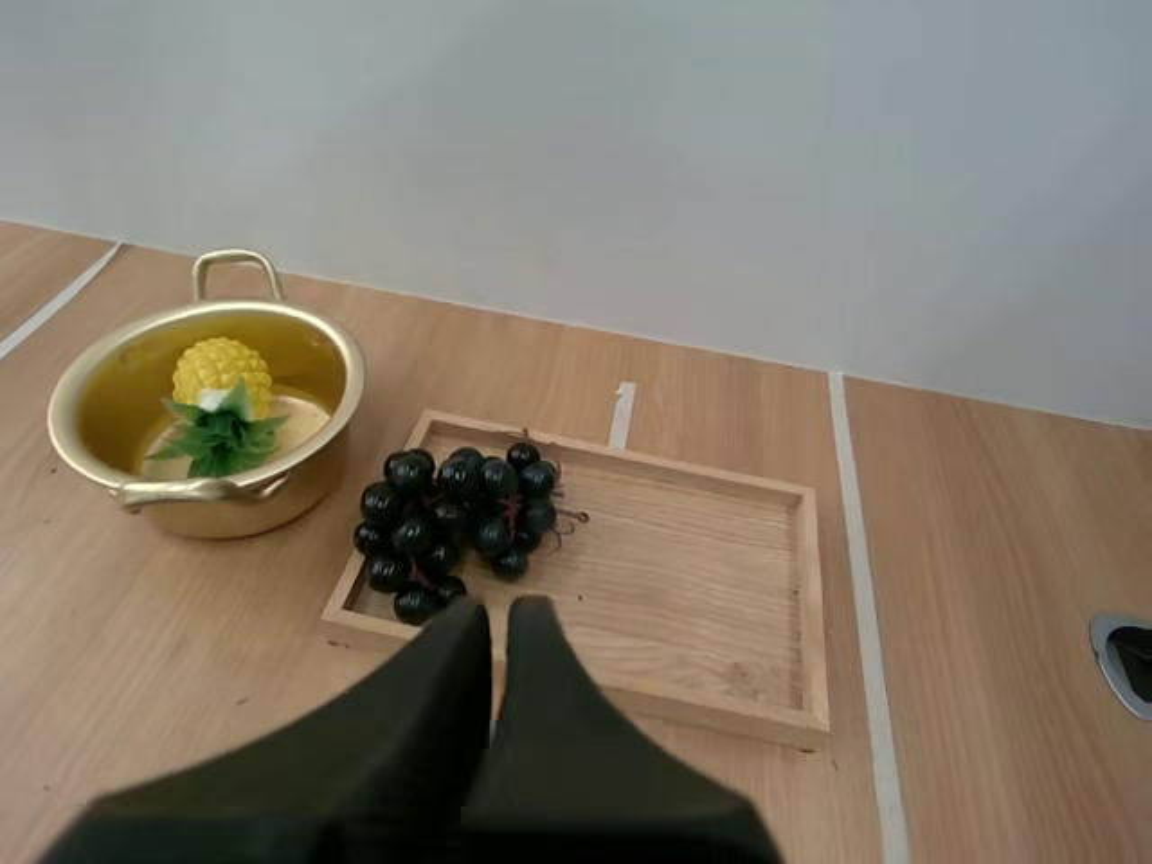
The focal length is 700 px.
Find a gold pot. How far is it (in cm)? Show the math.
Pixel: (110, 418)
Endpoints: (127, 326), (321, 498)
Size in the image = sqrt((321 - 127)**2 + (498 - 326)**2) = 259 px
True size ~ 16.2 cm
Depth = focal length * true size / size in the image = 700 * 16.2 / 259 = 43.8 cm
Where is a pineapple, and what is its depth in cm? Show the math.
Pixel: (222, 382)
Endpoints: (174, 394), (274, 430)
Size in the image = sqrt((274 - 174)**2 + (430 - 394)**2) = 106 px
True size ~ 6.6 cm
Depth = focal length * true size / size in the image = 700 * 6.6 / 106 = 43.6 cm
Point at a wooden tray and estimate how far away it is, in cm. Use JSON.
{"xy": [686, 593], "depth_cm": 40.6}
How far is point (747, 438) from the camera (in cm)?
51.0
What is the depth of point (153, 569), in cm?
39.2
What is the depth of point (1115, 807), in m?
0.352
